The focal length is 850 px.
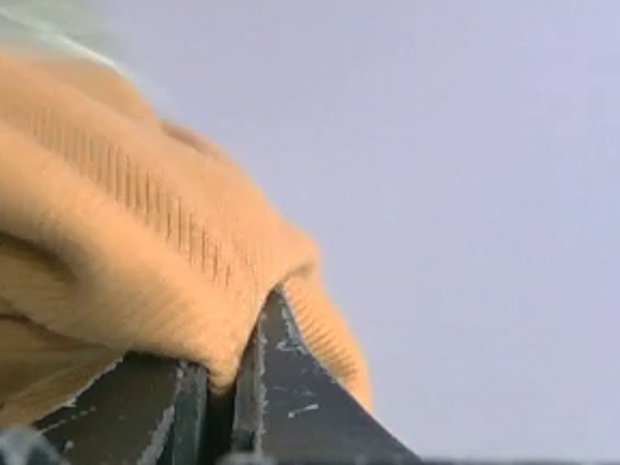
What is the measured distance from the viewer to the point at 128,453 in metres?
0.07

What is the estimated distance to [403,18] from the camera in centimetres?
59.6

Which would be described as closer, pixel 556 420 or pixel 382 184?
pixel 382 184

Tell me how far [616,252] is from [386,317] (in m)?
0.21

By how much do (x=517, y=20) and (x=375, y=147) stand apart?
0.505 ft

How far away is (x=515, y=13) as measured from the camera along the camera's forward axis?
1.831ft

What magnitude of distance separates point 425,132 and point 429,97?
28 millimetres

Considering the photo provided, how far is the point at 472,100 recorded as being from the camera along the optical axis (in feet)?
1.98

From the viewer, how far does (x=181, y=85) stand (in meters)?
0.72

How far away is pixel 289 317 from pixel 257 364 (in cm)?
2.2

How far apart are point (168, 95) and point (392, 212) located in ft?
0.72

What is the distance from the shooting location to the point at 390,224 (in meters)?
0.70

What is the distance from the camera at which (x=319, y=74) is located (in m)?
0.65

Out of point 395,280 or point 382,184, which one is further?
point 395,280

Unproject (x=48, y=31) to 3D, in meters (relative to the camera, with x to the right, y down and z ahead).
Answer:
(-0.209, -0.161, 0.658)

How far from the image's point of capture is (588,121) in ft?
1.88

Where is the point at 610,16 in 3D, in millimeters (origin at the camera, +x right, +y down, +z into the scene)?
(189, -136, 531)

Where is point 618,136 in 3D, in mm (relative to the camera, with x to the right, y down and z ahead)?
(207, -65, 570)

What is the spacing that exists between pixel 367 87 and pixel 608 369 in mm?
290

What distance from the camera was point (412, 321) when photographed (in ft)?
2.43
